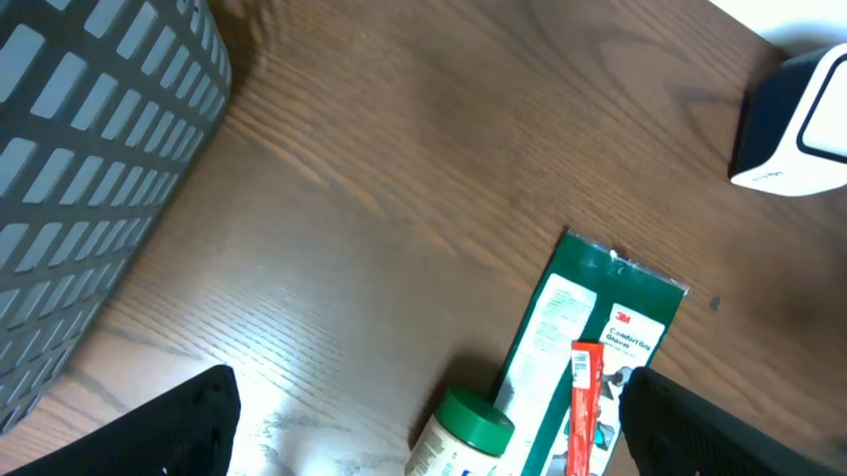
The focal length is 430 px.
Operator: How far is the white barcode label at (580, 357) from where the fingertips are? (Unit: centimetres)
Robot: 34.8 centimetres
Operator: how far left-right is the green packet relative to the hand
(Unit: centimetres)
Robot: right: 17.0 centimetres
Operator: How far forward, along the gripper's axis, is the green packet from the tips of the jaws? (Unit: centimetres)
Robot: 27.1 centimetres
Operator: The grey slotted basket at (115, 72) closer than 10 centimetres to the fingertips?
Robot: nope
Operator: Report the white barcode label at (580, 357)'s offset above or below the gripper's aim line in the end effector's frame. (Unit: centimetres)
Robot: down: 20.5 centimetres
